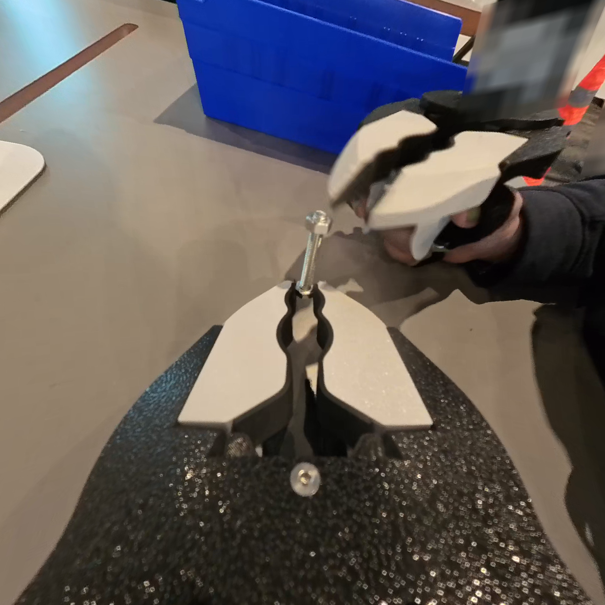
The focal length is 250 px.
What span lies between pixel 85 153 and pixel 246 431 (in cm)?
29.4

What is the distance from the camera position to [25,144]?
0.220 metres

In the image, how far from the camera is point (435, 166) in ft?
0.328

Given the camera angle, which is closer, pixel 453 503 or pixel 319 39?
pixel 453 503

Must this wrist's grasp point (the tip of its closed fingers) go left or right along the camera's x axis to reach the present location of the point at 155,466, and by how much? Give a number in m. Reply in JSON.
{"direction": "left", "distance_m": 0.032}

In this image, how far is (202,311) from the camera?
0.558ft

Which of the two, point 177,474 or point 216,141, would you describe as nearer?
point 177,474

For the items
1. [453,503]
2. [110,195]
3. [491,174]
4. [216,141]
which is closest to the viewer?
[453,503]

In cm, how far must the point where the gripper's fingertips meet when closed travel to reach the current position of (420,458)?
10.1

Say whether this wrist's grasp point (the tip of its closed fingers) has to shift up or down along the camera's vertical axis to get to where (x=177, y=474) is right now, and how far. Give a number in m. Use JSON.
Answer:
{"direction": "down", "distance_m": 0.045}

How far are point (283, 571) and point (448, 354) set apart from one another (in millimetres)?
184

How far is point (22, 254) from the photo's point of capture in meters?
0.168

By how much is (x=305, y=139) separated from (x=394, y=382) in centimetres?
30.2

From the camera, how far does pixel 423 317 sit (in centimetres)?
20.0

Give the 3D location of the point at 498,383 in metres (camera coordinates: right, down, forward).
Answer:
(0.139, 0.058, 0.181)

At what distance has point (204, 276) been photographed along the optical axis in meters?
0.184

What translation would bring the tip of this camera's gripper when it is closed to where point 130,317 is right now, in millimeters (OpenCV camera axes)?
(-108, 18, 16)

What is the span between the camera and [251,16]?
0.210 meters

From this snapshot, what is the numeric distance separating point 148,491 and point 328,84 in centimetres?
31.2

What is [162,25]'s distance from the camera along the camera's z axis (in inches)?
16.24

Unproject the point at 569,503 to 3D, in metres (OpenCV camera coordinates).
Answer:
(0.156, 0.117, 0.148)

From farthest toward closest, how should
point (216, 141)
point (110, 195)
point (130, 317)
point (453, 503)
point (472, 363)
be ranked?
point (216, 141) > point (110, 195) > point (472, 363) > point (130, 317) > point (453, 503)

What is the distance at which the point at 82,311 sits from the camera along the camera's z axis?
0.156 metres

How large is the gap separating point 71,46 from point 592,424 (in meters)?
0.661

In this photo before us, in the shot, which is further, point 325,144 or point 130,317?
point 325,144

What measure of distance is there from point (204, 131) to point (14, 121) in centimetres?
16.5

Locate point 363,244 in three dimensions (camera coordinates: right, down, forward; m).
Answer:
(0.056, -0.053, 0.232)
